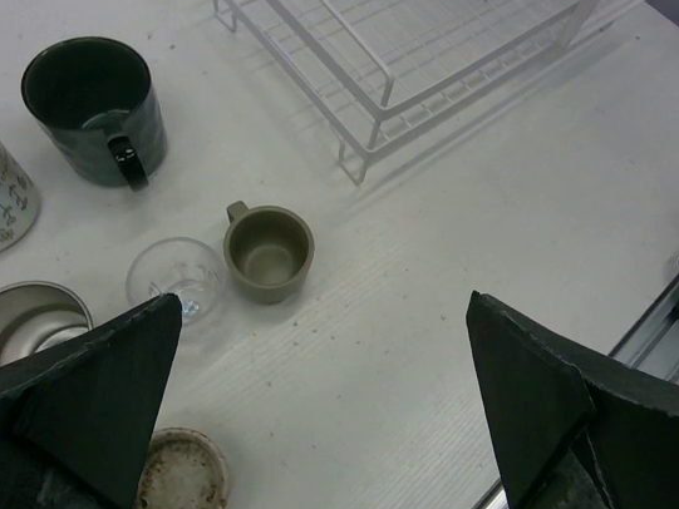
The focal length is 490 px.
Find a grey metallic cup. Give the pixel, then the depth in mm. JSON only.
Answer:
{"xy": [11, 324], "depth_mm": 316}

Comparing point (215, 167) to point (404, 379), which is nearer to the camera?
point (404, 379)

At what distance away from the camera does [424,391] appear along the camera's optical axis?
0.383 meters

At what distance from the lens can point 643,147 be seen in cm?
51.2

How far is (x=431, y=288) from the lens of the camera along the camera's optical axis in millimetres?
418

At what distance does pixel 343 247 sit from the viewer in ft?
1.388

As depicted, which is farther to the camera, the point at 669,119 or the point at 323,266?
the point at 669,119

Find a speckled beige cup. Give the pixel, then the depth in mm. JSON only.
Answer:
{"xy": [183, 485], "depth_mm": 334}

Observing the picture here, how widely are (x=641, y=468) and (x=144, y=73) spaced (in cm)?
39.4

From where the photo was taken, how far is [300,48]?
0.506 metres

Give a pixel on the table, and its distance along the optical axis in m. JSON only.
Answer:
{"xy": [326, 404], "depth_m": 0.371}

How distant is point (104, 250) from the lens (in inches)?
15.64

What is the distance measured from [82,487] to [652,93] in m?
0.650

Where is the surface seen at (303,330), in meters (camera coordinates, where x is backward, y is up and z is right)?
(-0.391, -0.060, -0.029)

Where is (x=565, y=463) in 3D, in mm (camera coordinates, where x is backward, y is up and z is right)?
(-90, -39, 42)

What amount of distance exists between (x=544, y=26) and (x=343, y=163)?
215mm

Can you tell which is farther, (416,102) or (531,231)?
(531,231)

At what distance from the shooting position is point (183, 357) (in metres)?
0.372

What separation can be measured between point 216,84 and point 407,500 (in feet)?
1.318

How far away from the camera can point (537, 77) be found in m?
0.534
